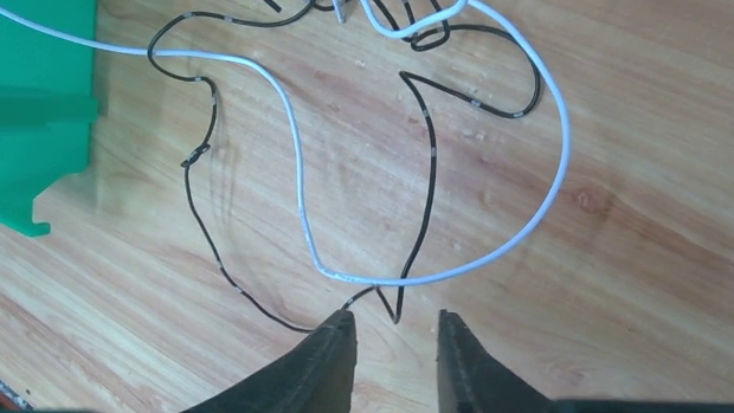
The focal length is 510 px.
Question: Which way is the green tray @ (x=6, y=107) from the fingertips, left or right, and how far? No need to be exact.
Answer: 15cm left.

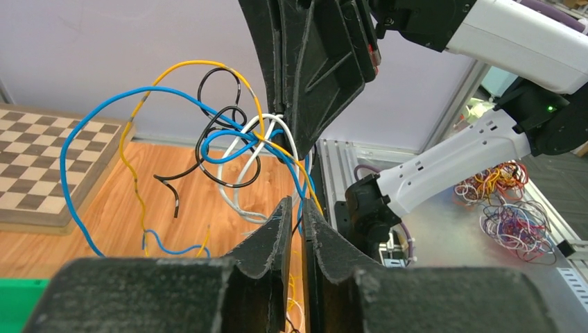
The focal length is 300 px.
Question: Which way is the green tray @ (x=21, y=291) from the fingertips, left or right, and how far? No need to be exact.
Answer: 32cm left.

